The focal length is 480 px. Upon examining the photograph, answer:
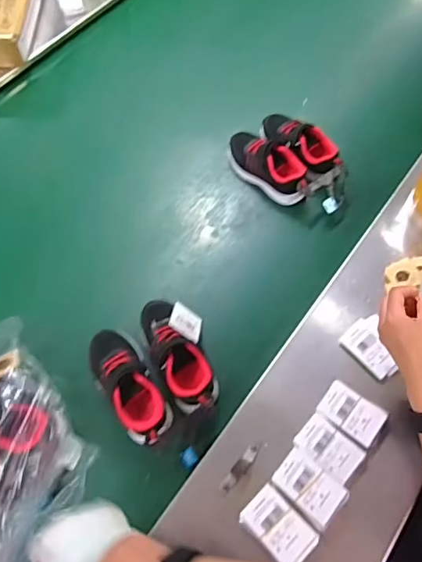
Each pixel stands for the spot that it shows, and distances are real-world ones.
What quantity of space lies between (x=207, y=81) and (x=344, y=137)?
382mm

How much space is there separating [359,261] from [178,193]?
1.106ft

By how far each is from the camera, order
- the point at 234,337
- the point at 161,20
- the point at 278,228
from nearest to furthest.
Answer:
the point at 234,337
the point at 278,228
the point at 161,20

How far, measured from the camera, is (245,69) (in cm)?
112.0

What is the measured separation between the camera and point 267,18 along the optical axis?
43.87 inches

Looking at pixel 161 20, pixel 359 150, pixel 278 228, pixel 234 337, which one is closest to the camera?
pixel 234 337

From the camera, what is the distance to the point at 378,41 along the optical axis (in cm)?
103.9

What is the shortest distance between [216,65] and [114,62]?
242mm

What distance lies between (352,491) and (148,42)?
3.311ft

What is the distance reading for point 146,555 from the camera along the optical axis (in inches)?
17.05

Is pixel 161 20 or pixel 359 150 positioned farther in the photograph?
pixel 161 20

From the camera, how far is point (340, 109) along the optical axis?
1013 millimetres

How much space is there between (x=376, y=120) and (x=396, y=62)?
0.17 meters

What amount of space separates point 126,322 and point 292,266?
0.928ft

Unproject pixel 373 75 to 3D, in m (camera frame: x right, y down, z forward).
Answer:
(0.359, -0.454, 1.019)

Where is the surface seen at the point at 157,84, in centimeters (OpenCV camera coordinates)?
(-12.7, -47.3, 112.6)

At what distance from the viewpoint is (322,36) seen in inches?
42.74

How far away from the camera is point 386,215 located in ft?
2.57

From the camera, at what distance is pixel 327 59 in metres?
1.08

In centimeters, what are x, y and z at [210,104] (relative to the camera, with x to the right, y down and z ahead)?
(0.1, -43.1, 113.8)

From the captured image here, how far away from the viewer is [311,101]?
105.0cm

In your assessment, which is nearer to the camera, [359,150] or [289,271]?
[289,271]

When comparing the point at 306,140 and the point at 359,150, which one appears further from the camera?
the point at 359,150
